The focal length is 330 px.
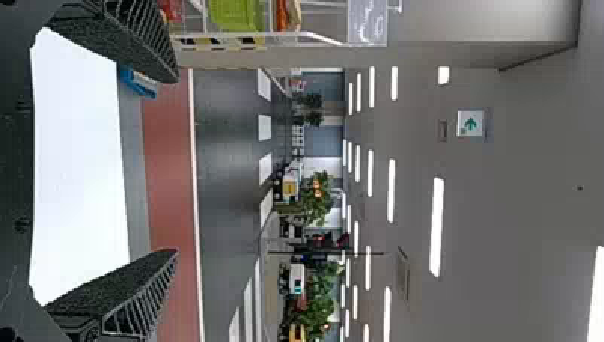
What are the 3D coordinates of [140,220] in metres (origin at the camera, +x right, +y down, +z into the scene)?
(-1.076, 0.332, 2.195)

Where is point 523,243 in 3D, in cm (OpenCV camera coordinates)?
(174.0, 56.9, 251.8)

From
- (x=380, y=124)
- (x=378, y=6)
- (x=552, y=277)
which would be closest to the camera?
(x=378, y=6)

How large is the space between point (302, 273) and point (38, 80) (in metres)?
9.291

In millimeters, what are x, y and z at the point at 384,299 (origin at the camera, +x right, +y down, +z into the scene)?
(1797, 2774, 7052)

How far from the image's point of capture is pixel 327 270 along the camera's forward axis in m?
10.275

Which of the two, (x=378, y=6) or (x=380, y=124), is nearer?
(x=378, y=6)

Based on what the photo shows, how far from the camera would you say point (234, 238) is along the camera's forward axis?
463.0cm

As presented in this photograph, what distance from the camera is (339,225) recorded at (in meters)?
11.487

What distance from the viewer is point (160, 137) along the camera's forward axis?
249.9cm

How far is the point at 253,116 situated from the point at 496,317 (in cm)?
483.6

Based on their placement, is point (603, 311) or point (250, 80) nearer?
point (603, 311)

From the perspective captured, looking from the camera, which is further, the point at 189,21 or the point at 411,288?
the point at 411,288

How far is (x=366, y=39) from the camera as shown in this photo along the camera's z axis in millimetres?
1580

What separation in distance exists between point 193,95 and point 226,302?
2.606 metres

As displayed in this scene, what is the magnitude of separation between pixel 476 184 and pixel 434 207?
1.156 meters

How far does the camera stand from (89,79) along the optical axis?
41.6 cm

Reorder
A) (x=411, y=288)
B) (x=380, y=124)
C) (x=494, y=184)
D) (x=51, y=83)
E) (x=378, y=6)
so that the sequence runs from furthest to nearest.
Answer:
(x=380, y=124) > (x=411, y=288) > (x=494, y=184) > (x=378, y=6) > (x=51, y=83)

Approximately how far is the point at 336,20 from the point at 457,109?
2326 millimetres

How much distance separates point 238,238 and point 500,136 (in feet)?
11.958

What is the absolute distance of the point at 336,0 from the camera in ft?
6.460

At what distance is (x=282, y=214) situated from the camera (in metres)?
9.157

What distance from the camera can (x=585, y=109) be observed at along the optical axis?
1.911m
